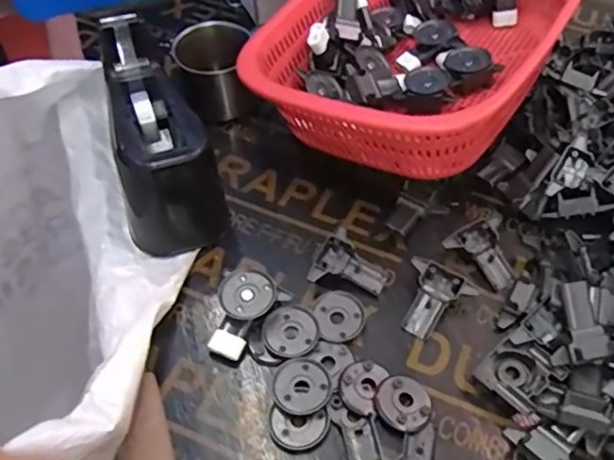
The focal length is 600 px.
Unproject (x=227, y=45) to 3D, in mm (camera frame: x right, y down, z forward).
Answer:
(-76, -177, 584)

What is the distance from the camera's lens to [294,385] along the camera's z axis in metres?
0.43

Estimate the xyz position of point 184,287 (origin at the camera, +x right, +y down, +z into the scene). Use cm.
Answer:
(-9.8, 4.6, 48.6)

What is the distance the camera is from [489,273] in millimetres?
496

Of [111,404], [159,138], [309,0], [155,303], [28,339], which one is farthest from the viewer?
[28,339]

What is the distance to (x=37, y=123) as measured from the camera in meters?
0.64

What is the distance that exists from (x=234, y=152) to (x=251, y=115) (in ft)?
0.14

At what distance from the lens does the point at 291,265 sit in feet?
1.66

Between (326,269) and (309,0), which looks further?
(309,0)

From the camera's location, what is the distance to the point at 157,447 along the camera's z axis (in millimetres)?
471

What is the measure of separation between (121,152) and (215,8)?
33.2 centimetres

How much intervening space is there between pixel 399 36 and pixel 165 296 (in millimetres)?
371

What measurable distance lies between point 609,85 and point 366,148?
26.3 centimetres

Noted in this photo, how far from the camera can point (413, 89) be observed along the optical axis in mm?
549

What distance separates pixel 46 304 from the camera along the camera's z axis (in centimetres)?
82.8

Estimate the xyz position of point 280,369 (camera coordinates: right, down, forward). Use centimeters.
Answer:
(-1.9, 10.3, 44.3)

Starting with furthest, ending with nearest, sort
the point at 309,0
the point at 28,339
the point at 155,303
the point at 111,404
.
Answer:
1. the point at 28,339
2. the point at 309,0
3. the point at 155,303
4. the point at 111,404

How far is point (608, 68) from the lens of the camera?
57.6cm

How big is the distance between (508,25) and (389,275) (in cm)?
32.7

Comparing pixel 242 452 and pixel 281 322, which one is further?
pixel 281 322

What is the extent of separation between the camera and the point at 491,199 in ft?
1.79

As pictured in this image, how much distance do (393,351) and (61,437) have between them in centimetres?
23.3

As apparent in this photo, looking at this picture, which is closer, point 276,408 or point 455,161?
point 276,408
